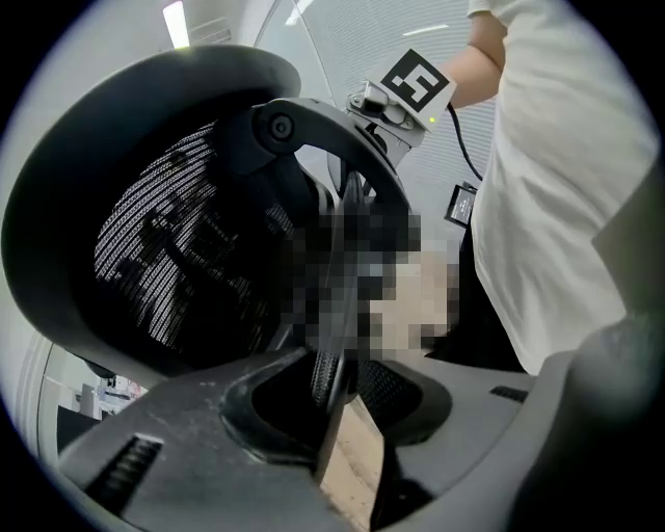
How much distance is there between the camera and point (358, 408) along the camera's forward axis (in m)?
0.797

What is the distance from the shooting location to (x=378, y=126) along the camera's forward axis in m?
0.145
